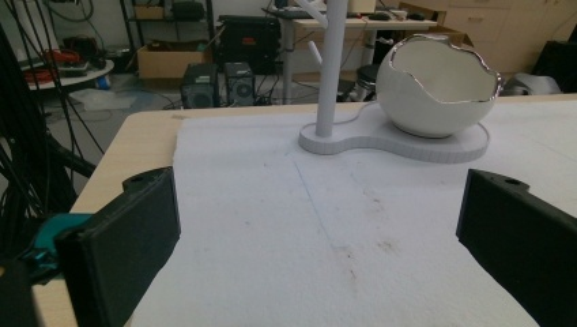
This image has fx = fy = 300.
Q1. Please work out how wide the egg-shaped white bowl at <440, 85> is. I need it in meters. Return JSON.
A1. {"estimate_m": 0.129}

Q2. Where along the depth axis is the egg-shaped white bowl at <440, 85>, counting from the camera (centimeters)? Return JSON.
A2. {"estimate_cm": 39.6}

